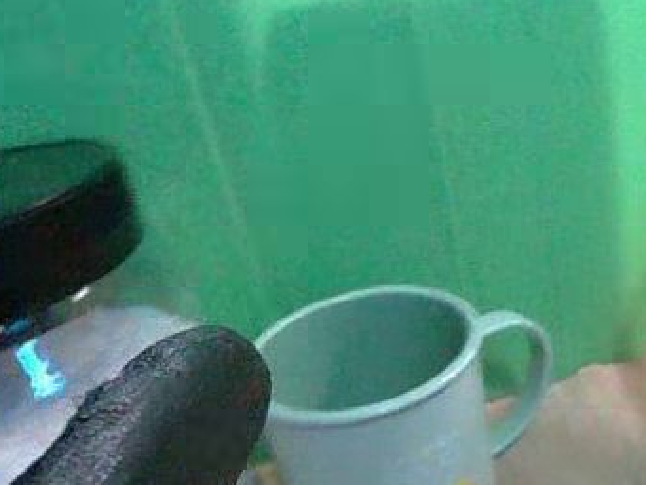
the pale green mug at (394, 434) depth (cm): 23.7
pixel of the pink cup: No pink cup in this image
